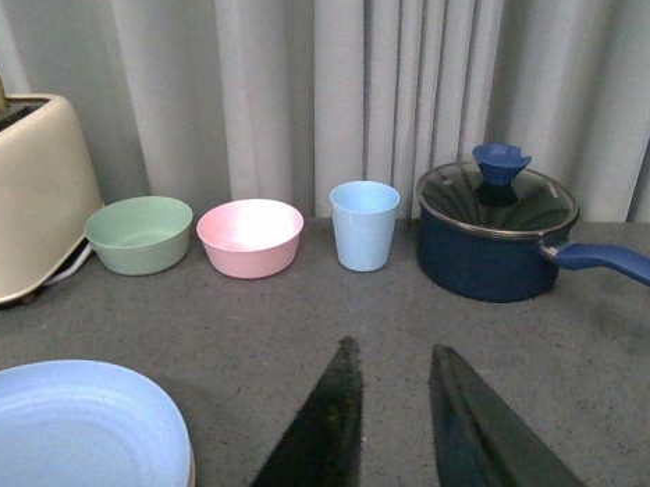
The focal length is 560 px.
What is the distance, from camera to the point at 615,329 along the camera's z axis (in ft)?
1.742

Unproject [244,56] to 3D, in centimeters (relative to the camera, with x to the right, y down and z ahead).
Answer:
(-8.7, -20.3, 60.0)

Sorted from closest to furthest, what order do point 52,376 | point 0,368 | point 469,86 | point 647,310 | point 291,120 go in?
point 52,376 → point 0,368 → point 647,310 → point 469,86 → point 291,120

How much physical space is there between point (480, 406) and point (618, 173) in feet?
2.324

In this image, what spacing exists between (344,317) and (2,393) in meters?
0.295

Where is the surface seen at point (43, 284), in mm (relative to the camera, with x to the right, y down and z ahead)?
(-298, 44, 593)

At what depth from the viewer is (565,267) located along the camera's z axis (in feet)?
1.700

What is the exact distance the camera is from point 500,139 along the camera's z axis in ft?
2.279

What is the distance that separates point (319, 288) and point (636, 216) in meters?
0.459

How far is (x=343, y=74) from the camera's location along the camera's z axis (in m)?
0.617

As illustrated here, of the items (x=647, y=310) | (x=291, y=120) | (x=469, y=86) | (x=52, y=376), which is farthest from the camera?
(x=291, y=120)

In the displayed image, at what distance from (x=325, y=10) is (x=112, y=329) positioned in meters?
0.389

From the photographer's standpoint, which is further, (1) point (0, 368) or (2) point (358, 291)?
(2) point (358, 291)

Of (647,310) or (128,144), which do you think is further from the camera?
(128,144)

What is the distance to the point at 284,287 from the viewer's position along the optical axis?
595 mm

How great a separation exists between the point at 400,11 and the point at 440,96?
0.358 feet

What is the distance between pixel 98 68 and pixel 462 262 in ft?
1.582

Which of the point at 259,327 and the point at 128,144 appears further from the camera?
the point at 128,144

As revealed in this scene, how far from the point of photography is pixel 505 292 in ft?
1.839

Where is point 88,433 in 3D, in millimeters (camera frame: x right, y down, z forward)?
(-173, 139, 409)

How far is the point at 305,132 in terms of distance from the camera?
699 millimetres

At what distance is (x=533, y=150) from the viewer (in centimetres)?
67.2

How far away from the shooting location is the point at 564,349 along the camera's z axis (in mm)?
506
